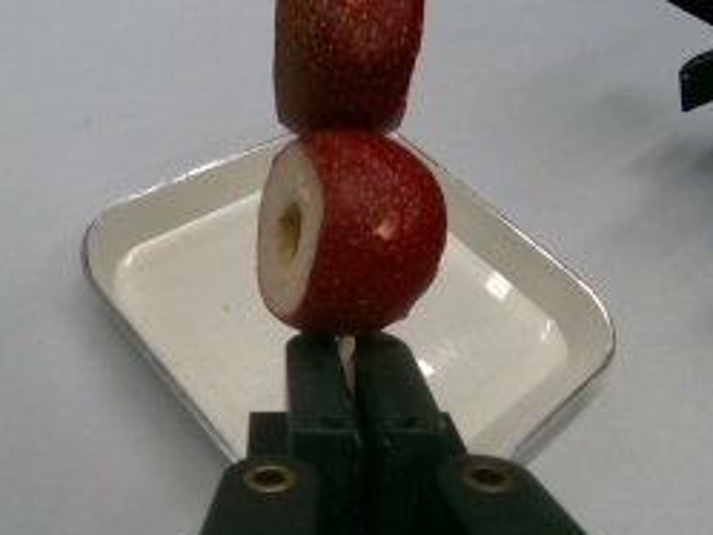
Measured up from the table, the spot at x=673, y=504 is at 0.0 cm.
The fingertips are 8.2 cm off the table.
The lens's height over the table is 17.7 cm.
